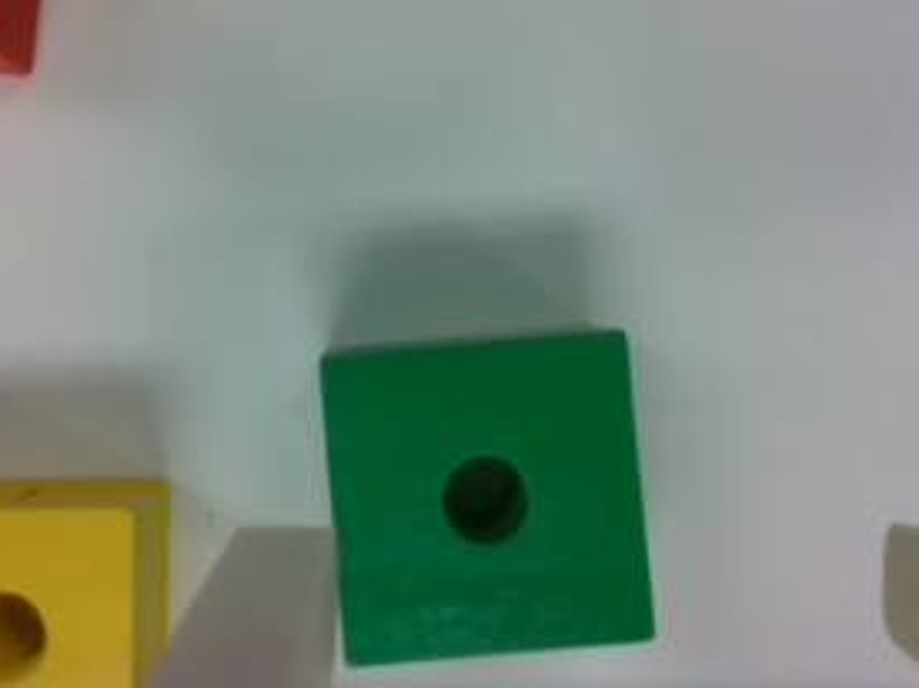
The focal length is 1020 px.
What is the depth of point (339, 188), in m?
0.215
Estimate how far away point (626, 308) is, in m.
0.215
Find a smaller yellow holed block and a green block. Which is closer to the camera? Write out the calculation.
Smaller yellow holed block: at (28, 582), depth ≈ 18.6 cm
Green block: at (486, 469), depth ≈ 20.7 cm
Compare the depths: 18.6 < 20.7
Closer to the camera: smaller yellow holed block
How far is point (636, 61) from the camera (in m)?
0.216
